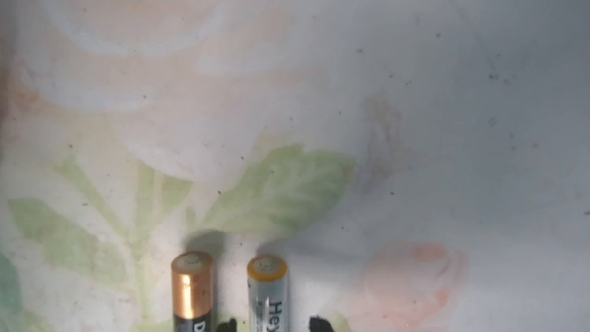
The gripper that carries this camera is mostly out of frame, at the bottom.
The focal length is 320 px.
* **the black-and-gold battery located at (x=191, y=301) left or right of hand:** left
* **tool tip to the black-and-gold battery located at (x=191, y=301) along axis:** 0.4 in
